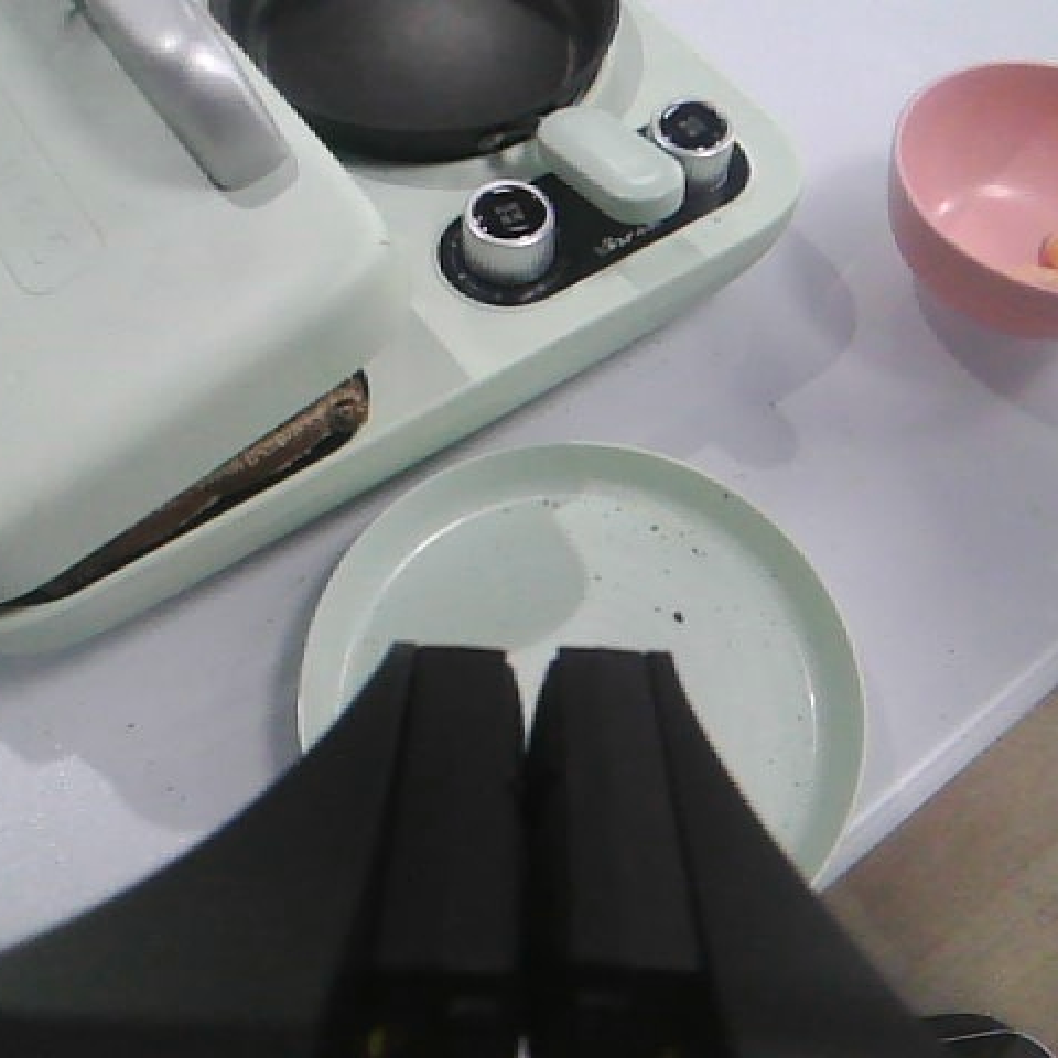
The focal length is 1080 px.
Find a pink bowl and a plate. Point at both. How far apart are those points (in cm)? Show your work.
Pink bowl: at (1008, 148), depth ≈ 49.0 cm
Plate: at (523, 552), depth ≈ 39.8 cm
Gap in the image plane ≈ 27.8 cm
Depth gap = 49.0 − 39.8 = 9.2 cm
Straight-line distance = √(gap in the image plane² + depth gap²) = √(27.8² + 9.2²) = 29.3 cm
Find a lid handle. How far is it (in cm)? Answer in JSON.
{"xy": [170, 49], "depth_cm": 29.4}
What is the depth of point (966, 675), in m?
0.386
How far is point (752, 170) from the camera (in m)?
0.428
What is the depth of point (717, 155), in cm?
40.4
